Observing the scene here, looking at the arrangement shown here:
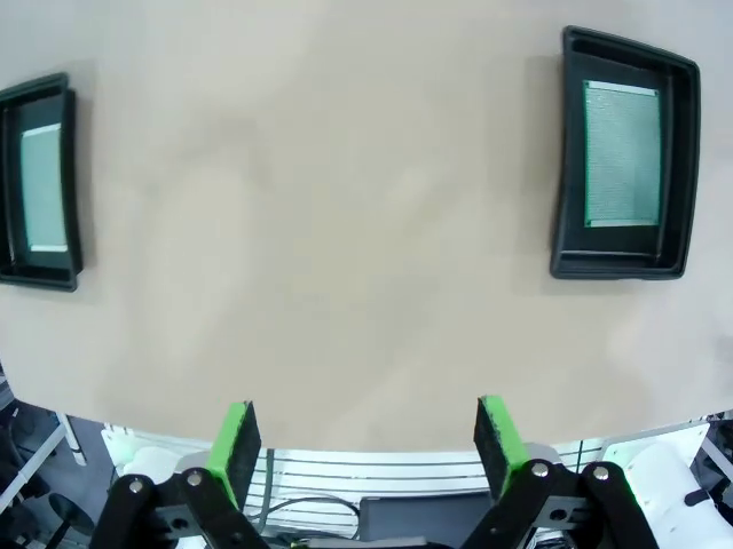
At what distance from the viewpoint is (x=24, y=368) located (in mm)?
324

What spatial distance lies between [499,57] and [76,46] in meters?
0.334

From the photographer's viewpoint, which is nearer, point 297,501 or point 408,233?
point 408,233

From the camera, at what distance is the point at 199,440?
1.178 ft

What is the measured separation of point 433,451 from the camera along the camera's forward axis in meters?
0.374

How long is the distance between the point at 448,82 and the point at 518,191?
99mm

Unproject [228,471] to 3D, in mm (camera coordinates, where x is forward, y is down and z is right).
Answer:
(106, 54, -37)

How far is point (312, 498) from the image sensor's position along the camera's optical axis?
0.557 m

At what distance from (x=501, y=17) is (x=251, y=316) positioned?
11.95 inches

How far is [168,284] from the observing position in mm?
307

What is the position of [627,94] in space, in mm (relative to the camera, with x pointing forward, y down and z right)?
(274, -160, 227)

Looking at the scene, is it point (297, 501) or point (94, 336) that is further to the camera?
point (297, 501)

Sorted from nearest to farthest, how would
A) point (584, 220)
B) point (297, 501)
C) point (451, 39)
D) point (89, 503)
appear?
point (451, 39) < point (584, 220) < point (297, 501) < point (89, 503)

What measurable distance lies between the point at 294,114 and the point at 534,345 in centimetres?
27.6

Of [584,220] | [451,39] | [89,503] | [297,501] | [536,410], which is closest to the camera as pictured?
[451,39]

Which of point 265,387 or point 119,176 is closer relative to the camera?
point 119,176

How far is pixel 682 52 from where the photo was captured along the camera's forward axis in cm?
26.2

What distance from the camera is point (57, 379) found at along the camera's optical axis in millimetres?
329

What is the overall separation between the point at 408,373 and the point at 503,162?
188 mm

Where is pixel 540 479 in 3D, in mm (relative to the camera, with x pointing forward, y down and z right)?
(92, 51, 47)

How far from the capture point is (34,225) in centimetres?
28.1

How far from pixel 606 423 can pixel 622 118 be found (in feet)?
1.042

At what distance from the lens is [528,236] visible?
12.31 inches
